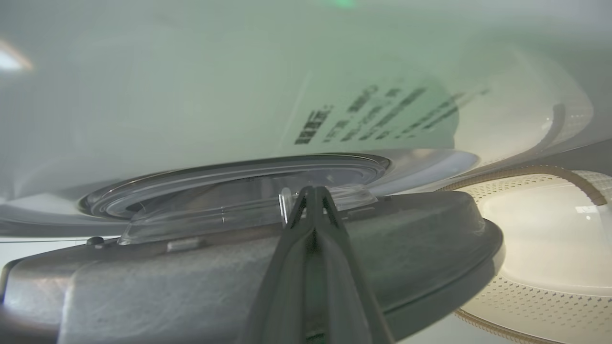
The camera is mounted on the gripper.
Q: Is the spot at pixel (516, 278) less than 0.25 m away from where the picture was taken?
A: no
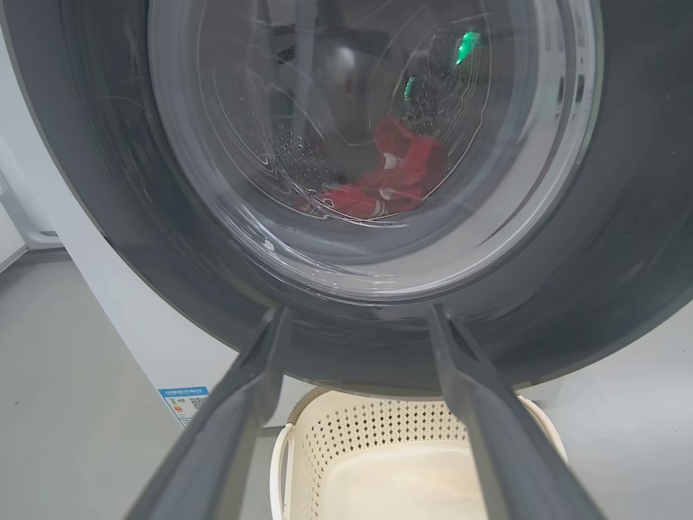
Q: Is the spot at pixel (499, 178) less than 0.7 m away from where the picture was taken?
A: yes
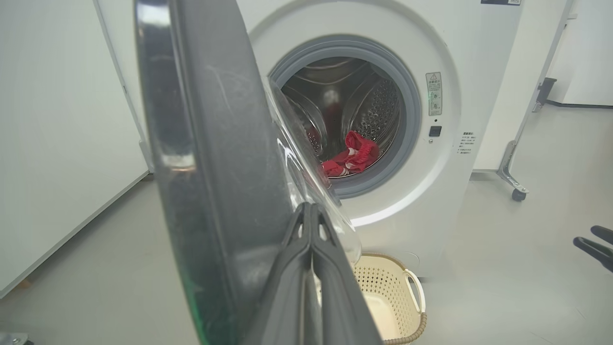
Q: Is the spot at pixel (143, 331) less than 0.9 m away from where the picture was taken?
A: yes
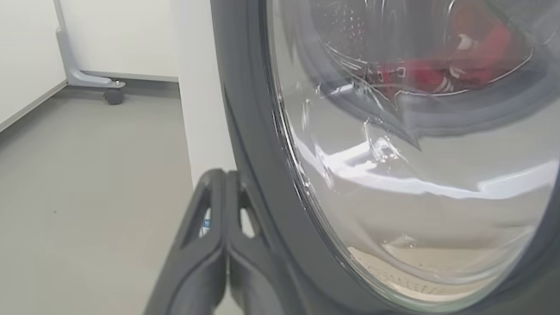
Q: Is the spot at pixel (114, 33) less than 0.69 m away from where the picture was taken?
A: no
